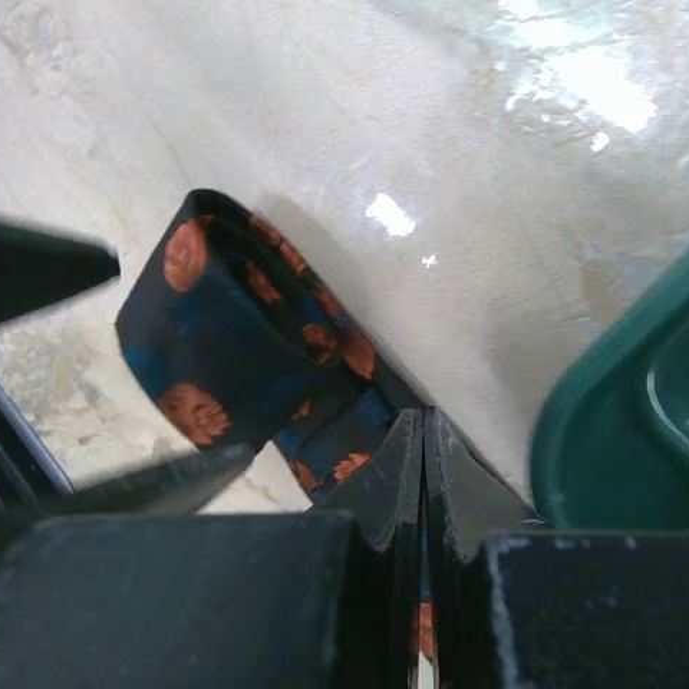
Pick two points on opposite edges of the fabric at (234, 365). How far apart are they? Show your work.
True size ≈ 7.1 cm
Edge pixels: (172, 421), (326, 285)
Apparent size = √((326 − 172)² + (421 − 285)²) = 205 px
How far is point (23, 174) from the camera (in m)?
0.279
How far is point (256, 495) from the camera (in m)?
0.247
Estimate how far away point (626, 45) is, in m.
0.159
